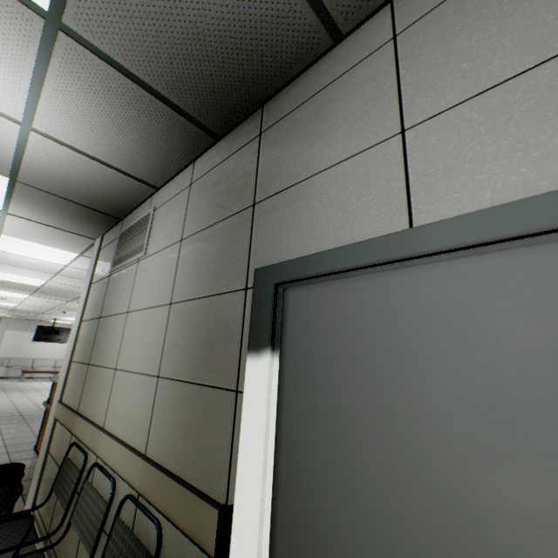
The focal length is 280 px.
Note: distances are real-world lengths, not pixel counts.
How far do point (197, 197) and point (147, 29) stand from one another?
954 mm

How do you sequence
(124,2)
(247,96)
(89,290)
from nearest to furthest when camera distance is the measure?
1. (124,2)
2. (247,96)
3. (89,290)

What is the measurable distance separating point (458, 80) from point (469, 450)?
1.11 m

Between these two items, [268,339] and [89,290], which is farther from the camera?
[89,290]

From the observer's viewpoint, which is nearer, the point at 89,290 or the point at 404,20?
the point at 404,20

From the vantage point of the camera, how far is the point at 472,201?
810 millimetres

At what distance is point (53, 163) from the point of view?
7.92 ft

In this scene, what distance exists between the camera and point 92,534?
1.73 metres

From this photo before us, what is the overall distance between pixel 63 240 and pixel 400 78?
187 inches

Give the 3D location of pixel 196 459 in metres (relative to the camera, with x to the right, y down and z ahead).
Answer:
(-0.40, 0.89, 1.37)

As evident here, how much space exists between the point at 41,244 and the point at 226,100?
4.34 metres

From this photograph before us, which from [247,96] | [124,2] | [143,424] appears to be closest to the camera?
[124,2]

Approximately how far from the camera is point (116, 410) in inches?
84.9

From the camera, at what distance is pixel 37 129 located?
2.06m

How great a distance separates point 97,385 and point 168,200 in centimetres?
184

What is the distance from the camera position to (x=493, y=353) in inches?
26.8

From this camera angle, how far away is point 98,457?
2041 millimetres

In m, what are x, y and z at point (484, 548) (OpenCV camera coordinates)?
(0.45, 0.59, 0.61)

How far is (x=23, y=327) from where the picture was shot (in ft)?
54.3

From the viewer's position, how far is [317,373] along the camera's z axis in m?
1.00

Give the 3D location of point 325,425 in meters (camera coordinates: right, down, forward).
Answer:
(0.16, 0.49, 0.93)

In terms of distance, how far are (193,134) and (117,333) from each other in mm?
1854

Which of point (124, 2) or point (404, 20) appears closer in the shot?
point (404, 20)
